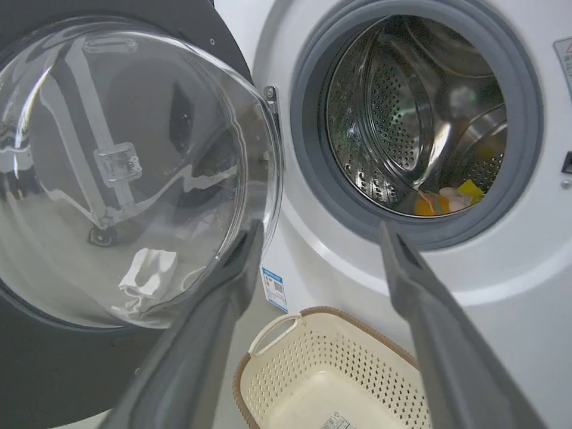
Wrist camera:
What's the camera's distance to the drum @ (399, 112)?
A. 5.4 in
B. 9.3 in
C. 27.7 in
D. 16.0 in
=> C
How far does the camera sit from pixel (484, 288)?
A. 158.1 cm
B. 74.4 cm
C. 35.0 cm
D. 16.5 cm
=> C
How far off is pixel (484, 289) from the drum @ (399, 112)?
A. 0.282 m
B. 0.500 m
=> B
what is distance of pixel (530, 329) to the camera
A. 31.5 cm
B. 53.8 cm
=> A
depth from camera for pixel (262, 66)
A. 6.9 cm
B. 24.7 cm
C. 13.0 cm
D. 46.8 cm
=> D
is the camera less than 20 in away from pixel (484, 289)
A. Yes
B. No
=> A
